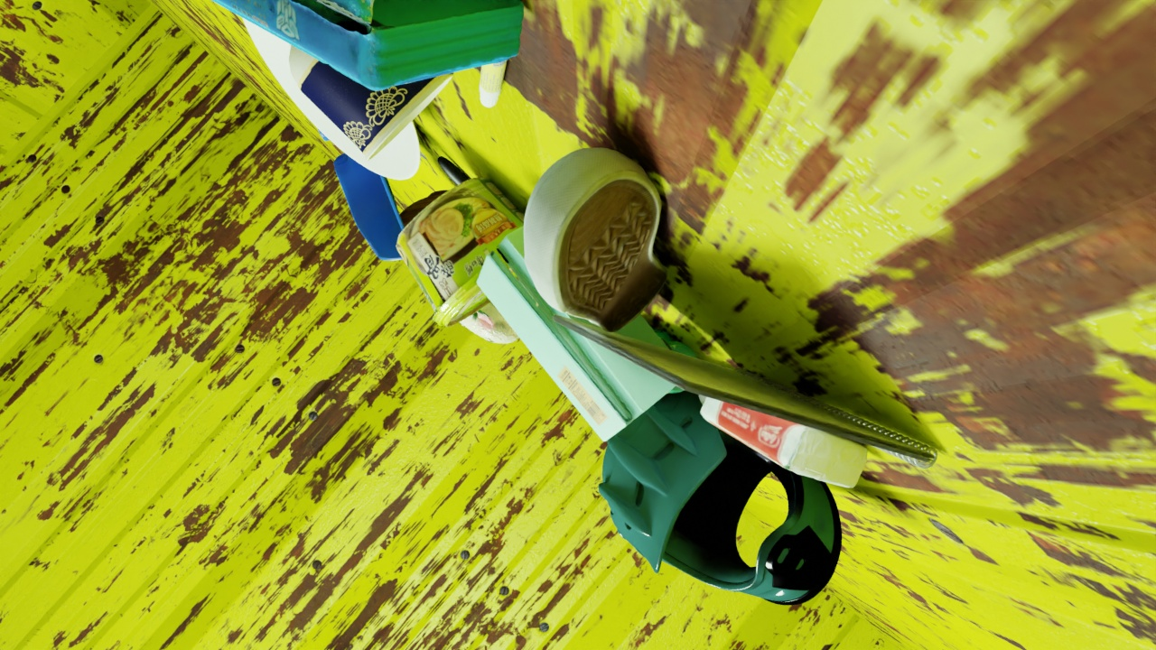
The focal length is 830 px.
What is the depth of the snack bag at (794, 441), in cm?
64.8
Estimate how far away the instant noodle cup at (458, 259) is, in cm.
83.5
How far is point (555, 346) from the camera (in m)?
0.681
